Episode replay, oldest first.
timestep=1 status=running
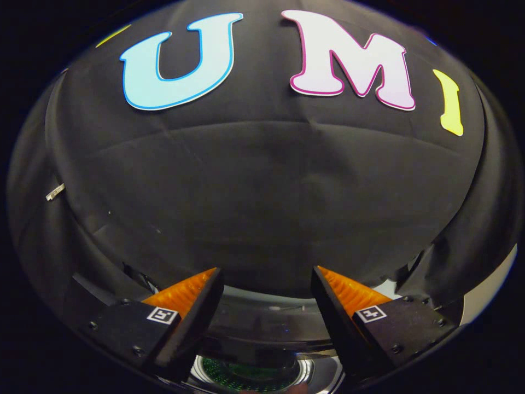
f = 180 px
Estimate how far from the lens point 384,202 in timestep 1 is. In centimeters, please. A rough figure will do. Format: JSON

{"value_cm": 46}

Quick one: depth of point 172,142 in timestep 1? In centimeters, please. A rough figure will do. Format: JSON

{"value_cm": 36}

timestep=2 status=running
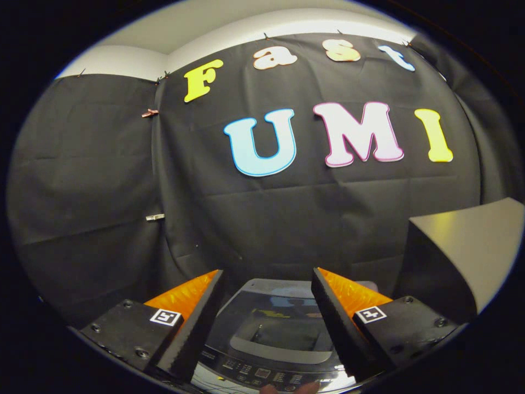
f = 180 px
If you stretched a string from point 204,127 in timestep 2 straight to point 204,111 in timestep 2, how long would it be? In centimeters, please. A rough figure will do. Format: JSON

{"value_cm": 11}

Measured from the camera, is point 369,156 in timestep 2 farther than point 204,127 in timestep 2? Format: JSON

{"value": false}

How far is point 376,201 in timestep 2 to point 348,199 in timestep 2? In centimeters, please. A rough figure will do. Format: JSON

{"value_cm": 12}

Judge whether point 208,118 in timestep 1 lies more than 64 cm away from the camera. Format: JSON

{"value": false}

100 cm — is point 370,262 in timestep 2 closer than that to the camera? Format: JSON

{"value": true}

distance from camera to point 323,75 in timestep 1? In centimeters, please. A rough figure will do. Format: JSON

{"value_cm": 28}

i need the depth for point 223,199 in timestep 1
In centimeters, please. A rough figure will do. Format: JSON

{"value_cm": 45}

